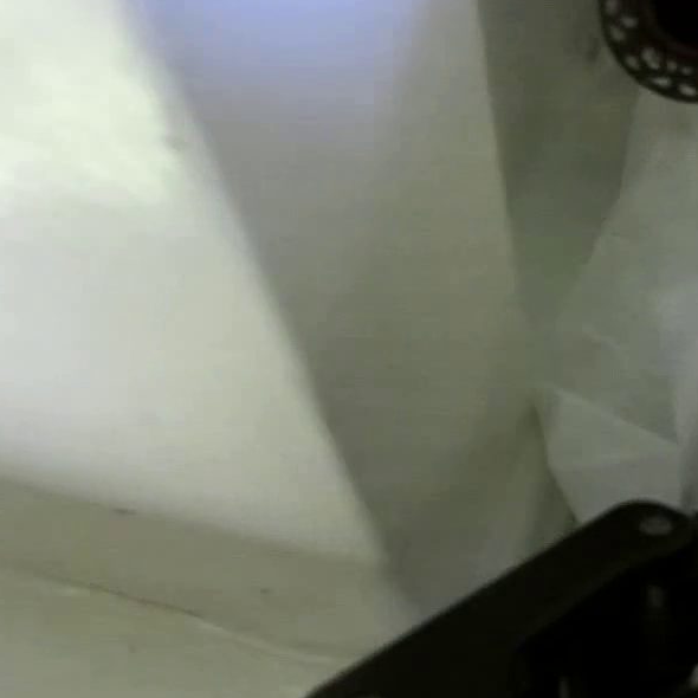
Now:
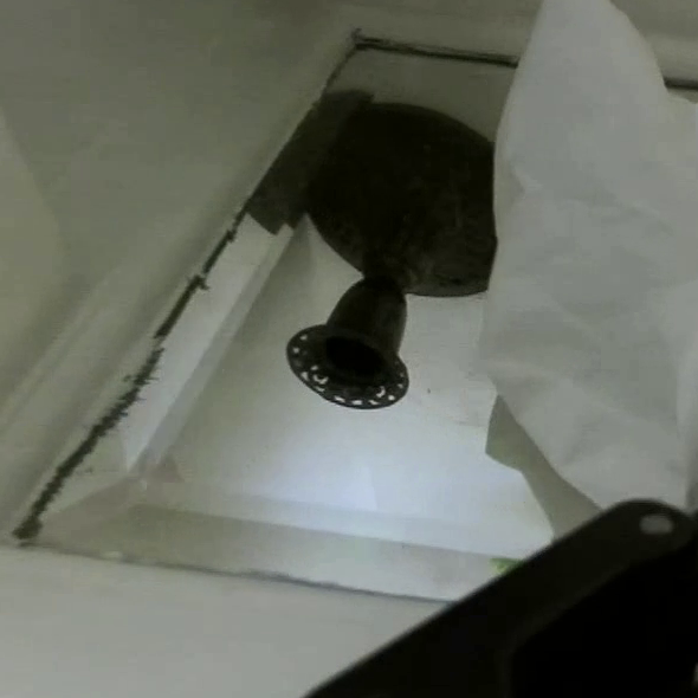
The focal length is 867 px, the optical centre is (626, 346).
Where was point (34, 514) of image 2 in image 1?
hidden
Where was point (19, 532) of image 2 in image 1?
hidden
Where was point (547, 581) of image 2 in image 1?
on the gripper
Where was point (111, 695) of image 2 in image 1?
out of view
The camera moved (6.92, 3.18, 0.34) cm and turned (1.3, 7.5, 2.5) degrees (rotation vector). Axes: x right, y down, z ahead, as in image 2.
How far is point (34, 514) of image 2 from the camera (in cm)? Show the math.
Match in image 1: hidden, so can't triangulate
Depth by eye ≈ 16.1 cm
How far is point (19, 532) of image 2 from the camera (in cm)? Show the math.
Match in image 1: hidden, so can't triangulate
Depth by eye ≈ 15.7 cm
